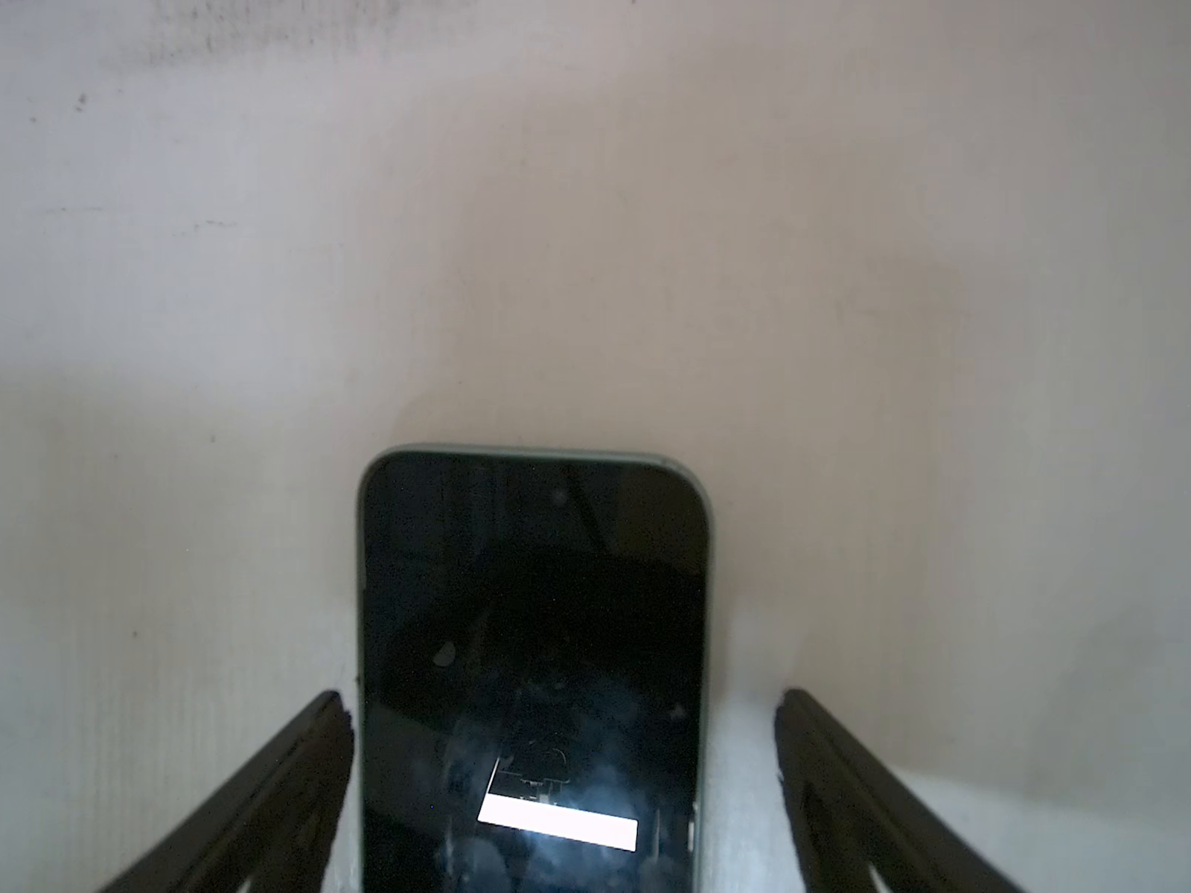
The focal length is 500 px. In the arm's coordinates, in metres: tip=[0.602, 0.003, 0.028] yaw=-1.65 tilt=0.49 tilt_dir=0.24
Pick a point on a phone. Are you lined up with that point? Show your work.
Phone: at (534, 581)
Spot straight below the gripper: (564, 708)
Error right in the image ≈ -0.006 m
Error up in the image ≈ 0.024 m
Image right, in the arm's axes = (cos(yaw), sin(yaw)) = (cos(-1.65), sin(-1.65)) = (-0.079, -0.997)
Image up, in the arm's axes = (-sin(yaw), cos(yaw)) = (0.997, -0.079)
Move = error right × image right + error up × image up = -0.006 × (-0.079, -0.997) + 0.024 × (0.997, -0.079) = (0.024, 0.004) m
Goal = tip + move = (0.602, 0.003) + (0.024, 0.004) = (0.626, 0.007) m
Length of the move = √(0.024² + 0.004²) = 0.024 m
Lined up (within 0.02 m)? 0.024 ≥ 0.02, so no
